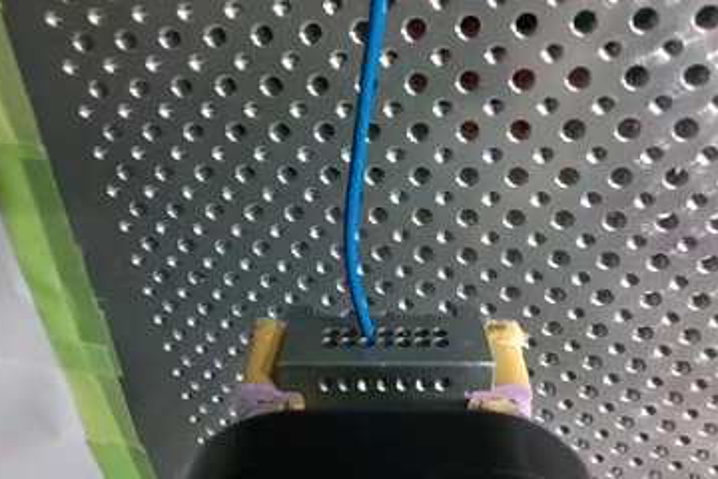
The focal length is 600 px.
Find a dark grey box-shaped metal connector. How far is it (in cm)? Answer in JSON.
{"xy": [409, 368], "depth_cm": 11.4}
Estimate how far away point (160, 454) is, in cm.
41.4
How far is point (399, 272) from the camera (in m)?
0.291
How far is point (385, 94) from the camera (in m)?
0.242
